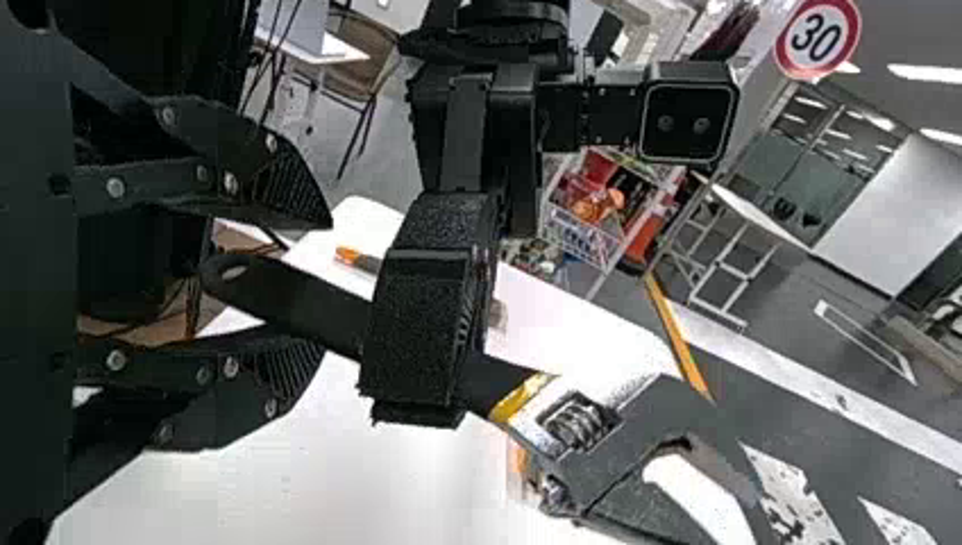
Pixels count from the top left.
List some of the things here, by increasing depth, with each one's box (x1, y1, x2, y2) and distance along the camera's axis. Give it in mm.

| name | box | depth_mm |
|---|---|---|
| white folding table | [50, 198, 753, 545] | 368 |
| orange screwdriver | [336, 245, 508, 332] | 678 |
| metal shelf rack | [538, 148, 685, 300] | 1465 |
| round speed limit sign | [776, 0, 862, 79] | 2760 |

